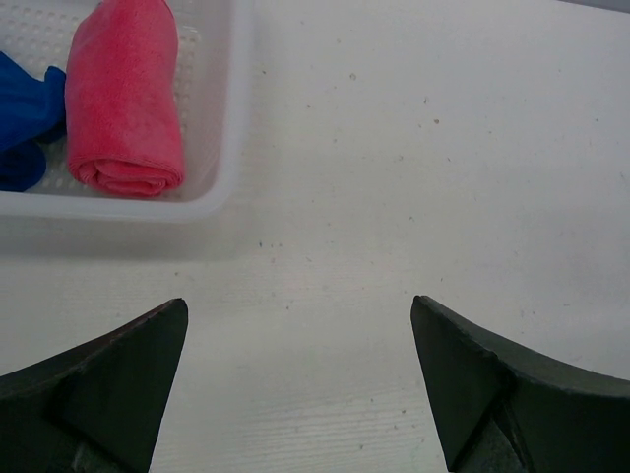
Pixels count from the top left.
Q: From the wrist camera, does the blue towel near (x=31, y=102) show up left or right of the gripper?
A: left
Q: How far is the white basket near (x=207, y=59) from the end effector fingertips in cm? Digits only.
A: 32
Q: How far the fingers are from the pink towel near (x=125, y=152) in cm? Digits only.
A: 19
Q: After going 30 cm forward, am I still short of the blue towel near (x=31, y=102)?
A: No.
